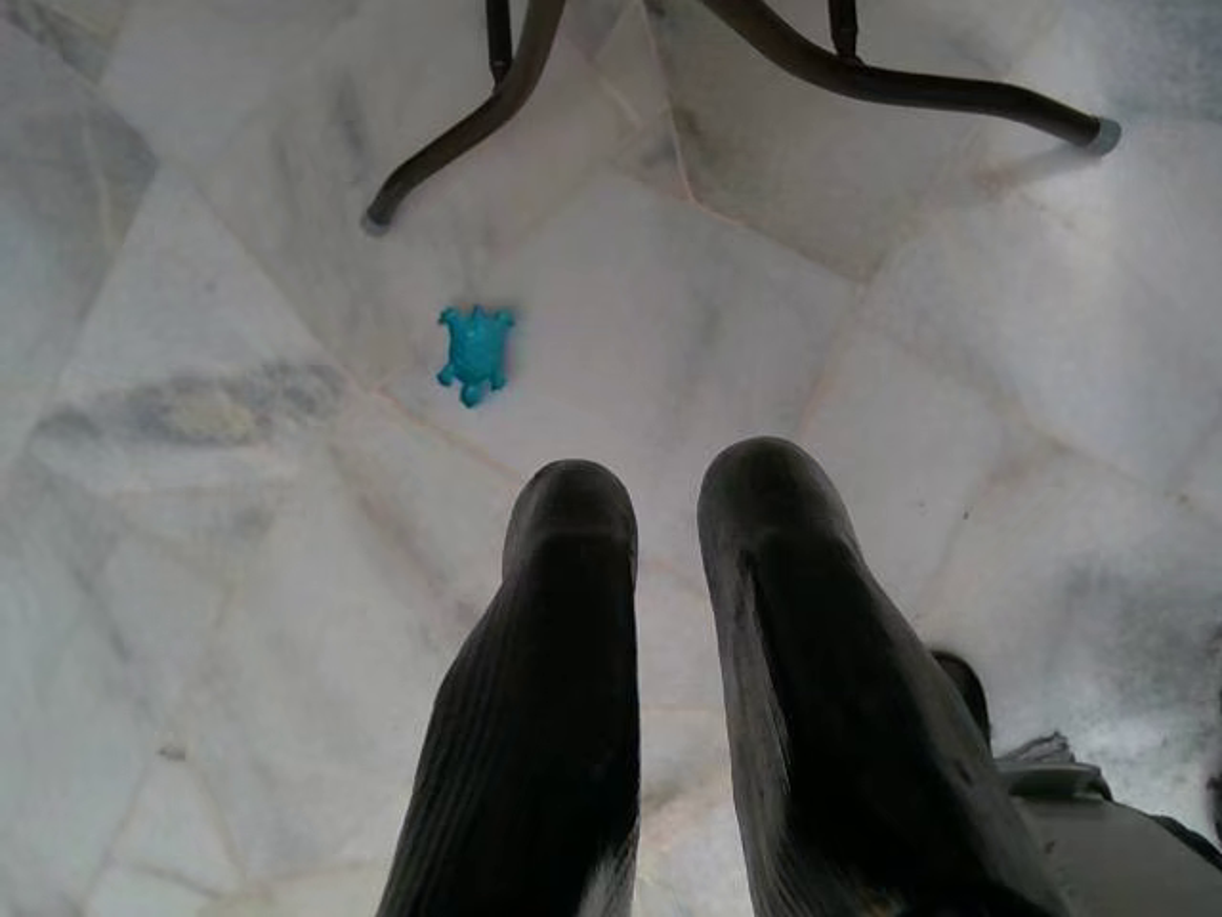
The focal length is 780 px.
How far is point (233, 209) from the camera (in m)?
0.808
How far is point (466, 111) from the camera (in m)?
0.731
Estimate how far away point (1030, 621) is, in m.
0.607
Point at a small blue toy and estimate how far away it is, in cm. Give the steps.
Location: (472, 352)
Endpoints: (473, 408), (476, 304)
Span in the image = √((476 − 473)² + (408 − 304)²) = 104 px
Physical span ≈ 9.3 cm
Depth = focal length × physical span / span in the image = 780 × 9.3 / 104 = 69.8 cm
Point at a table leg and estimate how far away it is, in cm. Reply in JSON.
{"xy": [480, 115], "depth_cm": 57.1}
